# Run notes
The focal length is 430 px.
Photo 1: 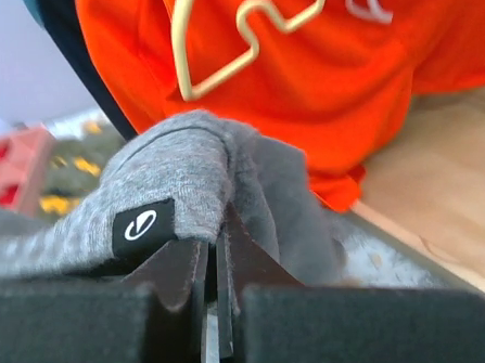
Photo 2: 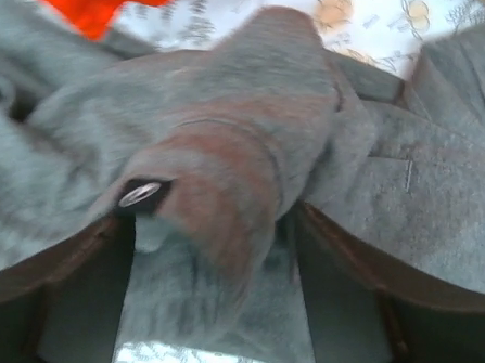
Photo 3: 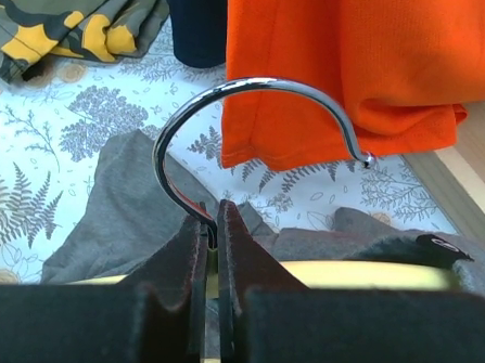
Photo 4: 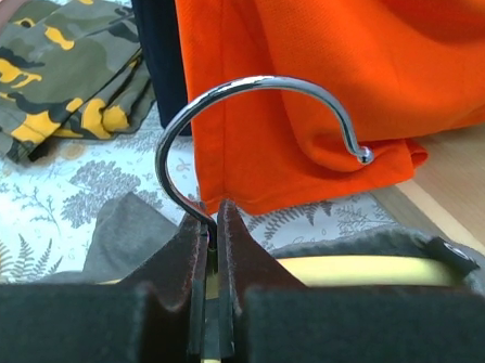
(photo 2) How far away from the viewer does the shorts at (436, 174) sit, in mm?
approximately 205 mm
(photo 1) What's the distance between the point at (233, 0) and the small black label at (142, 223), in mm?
approximately 234 mm
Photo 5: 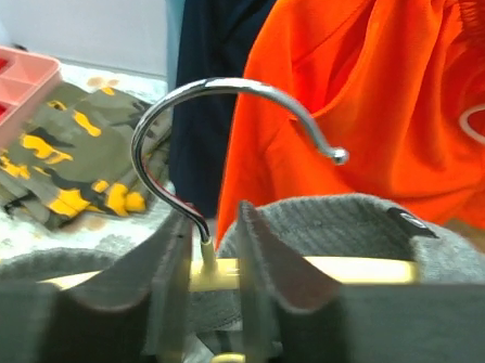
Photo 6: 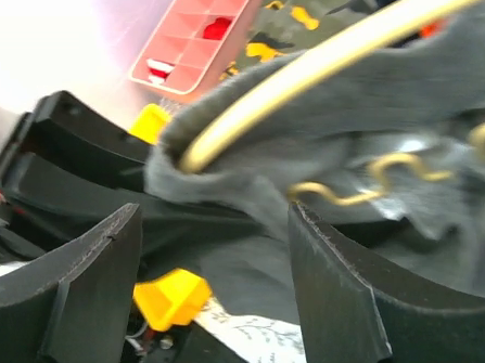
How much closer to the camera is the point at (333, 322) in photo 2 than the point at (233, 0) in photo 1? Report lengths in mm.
193 mm
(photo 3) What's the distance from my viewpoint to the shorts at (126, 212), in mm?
approximately 357 mm
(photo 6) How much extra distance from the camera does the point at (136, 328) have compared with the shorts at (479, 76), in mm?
approximately 491 mm
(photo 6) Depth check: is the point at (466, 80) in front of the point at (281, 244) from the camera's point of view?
yes
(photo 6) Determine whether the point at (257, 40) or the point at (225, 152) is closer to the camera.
the point at (225, 152)
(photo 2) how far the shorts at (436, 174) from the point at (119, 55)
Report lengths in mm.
approximately 187 mm
